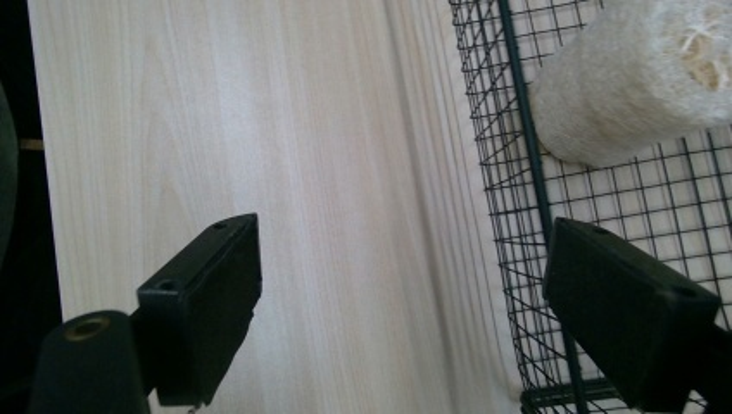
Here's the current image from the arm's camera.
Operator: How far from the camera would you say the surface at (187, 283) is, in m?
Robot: It's about 0.064 m away.
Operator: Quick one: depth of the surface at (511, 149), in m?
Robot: It's about 0.202 m away.
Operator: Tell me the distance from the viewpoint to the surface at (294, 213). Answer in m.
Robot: Somewhere near 0.206 m.
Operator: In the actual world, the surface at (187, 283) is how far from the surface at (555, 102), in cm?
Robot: My estimate is 17.0 cm.
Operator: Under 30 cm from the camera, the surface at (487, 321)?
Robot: yep
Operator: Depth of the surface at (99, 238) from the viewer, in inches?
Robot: Roughly 8.3 in.
